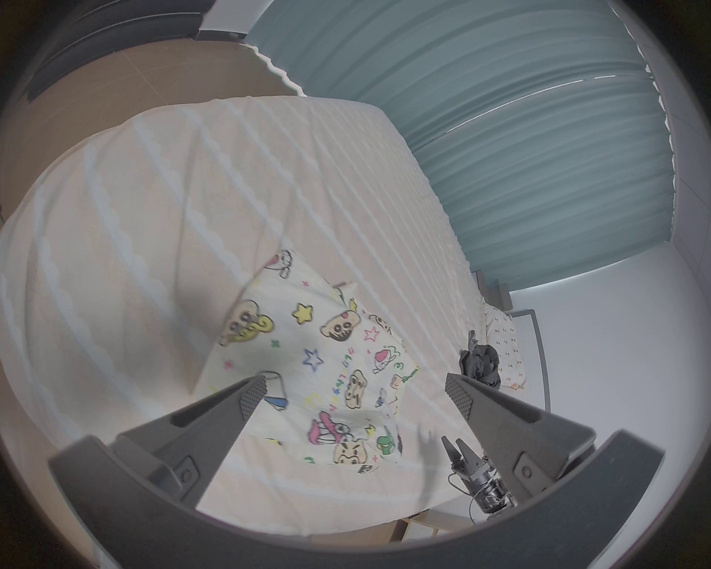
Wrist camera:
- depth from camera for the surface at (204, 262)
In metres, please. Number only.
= 0.16
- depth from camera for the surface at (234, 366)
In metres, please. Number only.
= 0.13
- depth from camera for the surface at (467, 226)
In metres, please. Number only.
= 1.41
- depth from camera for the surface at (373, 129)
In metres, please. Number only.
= 0.64
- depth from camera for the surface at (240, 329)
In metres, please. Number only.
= 0.15
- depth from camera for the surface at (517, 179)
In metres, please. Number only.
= 0.99
